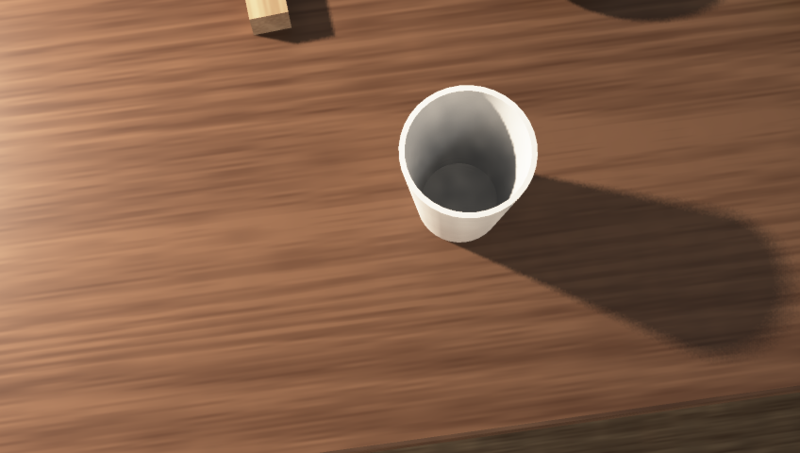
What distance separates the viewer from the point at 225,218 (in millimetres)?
764

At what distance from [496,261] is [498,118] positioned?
10.1cm

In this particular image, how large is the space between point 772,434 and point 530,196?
69.9cm

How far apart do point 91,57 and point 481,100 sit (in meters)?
0.256

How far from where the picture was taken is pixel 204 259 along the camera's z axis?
75.9 centimetres

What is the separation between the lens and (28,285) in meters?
0.755

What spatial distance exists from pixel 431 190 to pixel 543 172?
0.225 ft

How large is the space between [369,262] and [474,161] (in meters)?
0.086

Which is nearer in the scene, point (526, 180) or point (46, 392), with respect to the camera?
point (526, 180)

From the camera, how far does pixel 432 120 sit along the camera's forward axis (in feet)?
2.290

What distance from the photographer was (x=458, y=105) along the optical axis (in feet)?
2.273

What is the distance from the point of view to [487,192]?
2.508ft

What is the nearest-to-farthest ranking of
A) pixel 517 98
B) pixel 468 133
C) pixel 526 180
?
pixel 526 180
pixel 468 133
pixel 517 98

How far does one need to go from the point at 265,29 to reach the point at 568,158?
0.656 ft

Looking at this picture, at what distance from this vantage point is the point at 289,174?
30.36 inches

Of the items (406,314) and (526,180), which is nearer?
(526,180)

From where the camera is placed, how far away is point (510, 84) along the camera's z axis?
785 mm

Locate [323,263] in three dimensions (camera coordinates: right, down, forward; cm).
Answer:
(-4.5, 2.2, 75.8)

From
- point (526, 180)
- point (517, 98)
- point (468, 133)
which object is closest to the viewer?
point (526, 180)

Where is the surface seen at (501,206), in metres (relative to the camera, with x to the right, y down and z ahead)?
(0.052, -0.010, 0.662)

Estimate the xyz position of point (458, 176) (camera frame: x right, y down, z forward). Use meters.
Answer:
(0.034, -0.030, 0.767)

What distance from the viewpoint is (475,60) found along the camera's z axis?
78.8 cm

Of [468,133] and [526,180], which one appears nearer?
[526,180]
